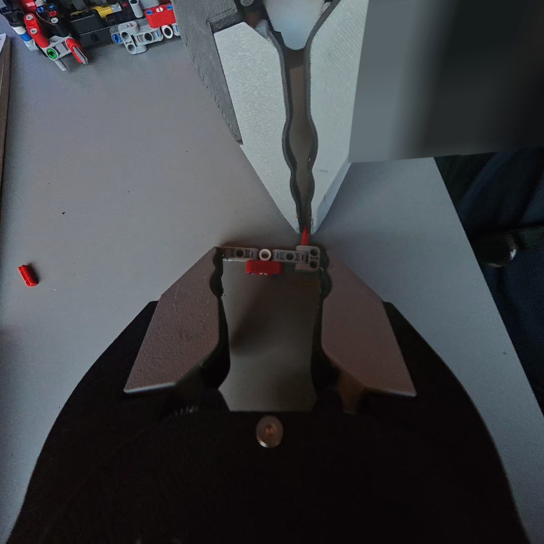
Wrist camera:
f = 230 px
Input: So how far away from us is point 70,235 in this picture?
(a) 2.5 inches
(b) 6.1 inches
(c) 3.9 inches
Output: b
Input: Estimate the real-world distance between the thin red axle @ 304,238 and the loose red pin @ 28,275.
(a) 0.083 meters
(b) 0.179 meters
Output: b
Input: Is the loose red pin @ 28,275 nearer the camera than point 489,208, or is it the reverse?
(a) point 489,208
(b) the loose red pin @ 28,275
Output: b
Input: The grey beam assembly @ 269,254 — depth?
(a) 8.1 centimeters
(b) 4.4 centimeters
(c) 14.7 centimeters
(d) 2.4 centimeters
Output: c
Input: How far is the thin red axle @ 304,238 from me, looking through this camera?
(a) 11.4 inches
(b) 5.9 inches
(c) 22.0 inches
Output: b
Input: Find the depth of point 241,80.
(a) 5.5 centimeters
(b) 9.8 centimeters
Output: b
